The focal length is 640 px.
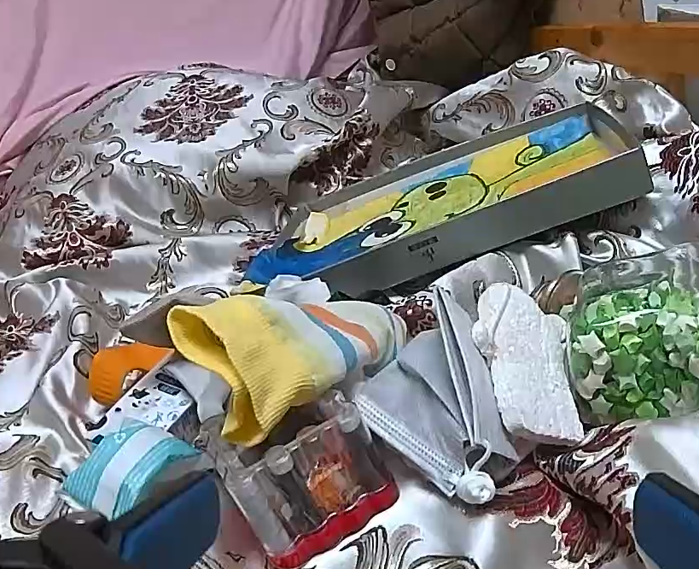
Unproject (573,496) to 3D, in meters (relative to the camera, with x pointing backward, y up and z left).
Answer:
(-0.267, -0.097, -0.102)

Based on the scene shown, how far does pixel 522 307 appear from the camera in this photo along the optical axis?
350 millimetres

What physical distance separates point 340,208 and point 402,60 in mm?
402

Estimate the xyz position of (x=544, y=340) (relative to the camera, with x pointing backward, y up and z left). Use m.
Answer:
(-0.326, -0.029, -0.103)

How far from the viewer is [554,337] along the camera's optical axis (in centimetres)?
32.6

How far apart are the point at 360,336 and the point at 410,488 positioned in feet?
0.27

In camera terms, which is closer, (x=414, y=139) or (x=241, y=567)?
(x=241, y=567)

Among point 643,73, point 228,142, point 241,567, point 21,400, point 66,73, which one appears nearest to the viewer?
point 241,567

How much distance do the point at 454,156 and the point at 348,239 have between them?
0.18 meters

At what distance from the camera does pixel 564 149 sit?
0.63 m

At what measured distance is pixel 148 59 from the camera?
44.53 inches

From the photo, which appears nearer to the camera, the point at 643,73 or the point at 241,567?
the point at 241,567

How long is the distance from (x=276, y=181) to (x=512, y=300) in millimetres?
512

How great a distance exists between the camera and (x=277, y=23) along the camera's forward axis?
1.20 m

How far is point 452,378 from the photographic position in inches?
12.65

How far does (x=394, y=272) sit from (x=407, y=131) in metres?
0.46

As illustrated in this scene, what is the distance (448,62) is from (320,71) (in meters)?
0.39

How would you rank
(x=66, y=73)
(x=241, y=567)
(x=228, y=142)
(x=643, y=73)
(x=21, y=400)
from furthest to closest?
(x=66, y=73)
(x=228, y=142)
(x=643, y=73)
(x=21, y=400)
(x=241, y=567)

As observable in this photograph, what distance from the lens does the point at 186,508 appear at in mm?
115

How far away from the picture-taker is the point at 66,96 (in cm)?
105.8

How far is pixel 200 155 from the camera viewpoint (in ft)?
2.66

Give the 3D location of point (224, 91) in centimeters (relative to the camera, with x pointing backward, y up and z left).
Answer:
(-93.9, 29.7, 19.7)

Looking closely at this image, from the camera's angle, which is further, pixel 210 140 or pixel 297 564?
pixel 210 140
